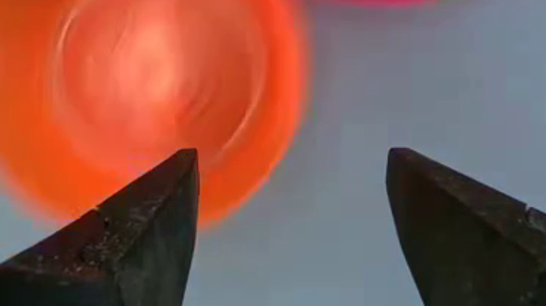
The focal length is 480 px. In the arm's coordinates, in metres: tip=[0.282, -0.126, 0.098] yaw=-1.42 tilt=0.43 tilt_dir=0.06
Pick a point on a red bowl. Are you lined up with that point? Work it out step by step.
Red bowl: pixel (135, 61)
Going straight down, the gripper lands at: (266, 149)
Gap right in the picture ~ -0.055 m
Gap up in the picture ~ 0.038 m
Picture right, in the arm's axes = (cos(yaw), sin(yaw)) = (cos(-1.42), sin(-1.42)) = (0.150, -0.989)
Picture up, in the arm's axes = (-sin(yaw), cos(yaw)) = (0.989, 0.150)
Move = gap right * picture right + gap up * picture up = -0.055 * (0.150, -0.989) + 0.038 * (0.989, 0.150) = (0.029, 0.060) m
Target = tip + move = (0.282, -0.126) + (0.029, 0.060) = (0.311, -0.066) m
Length of the move = sqrt(0.029**2 + 0.060**2) = 0.067 m
Lined up (within 0.02 m)? 0.067 >= 0.02, so no
